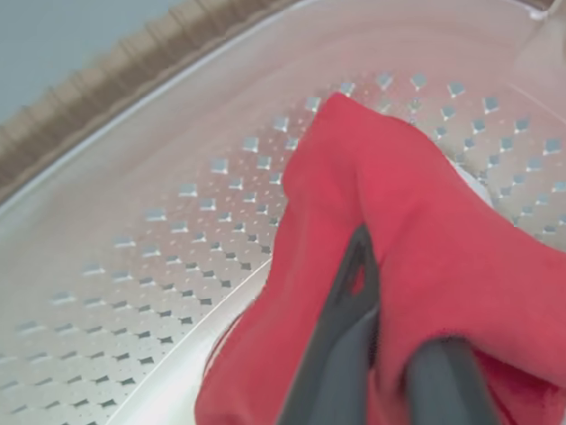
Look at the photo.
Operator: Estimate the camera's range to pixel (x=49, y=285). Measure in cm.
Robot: 15.7 centimeters
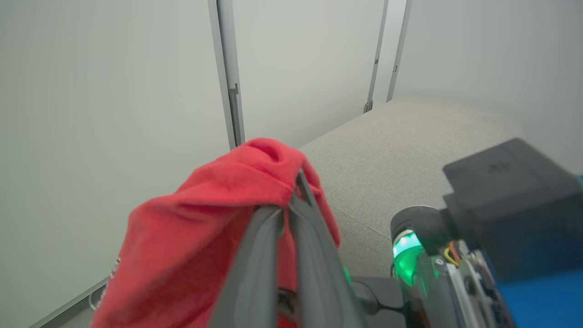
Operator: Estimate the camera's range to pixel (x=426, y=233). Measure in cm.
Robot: 7.9 centimeters
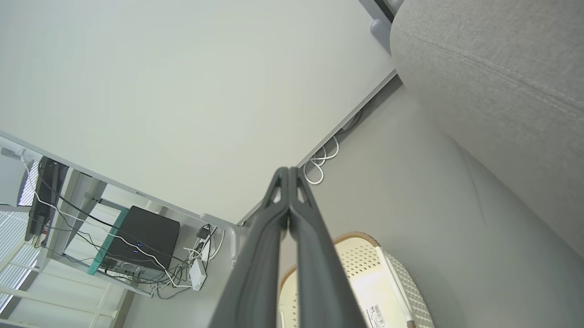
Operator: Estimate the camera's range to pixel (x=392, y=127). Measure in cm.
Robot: 69.3 centimeters
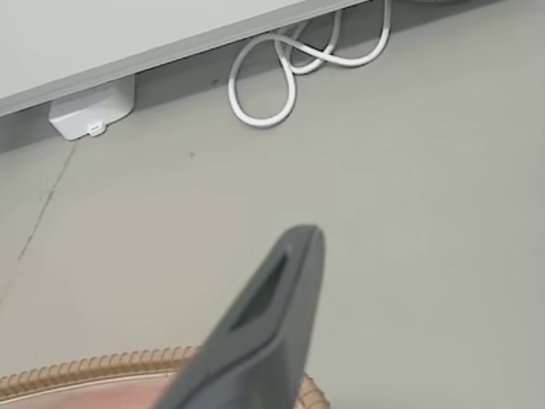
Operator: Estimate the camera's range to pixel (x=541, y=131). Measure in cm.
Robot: 51.6 centimeters
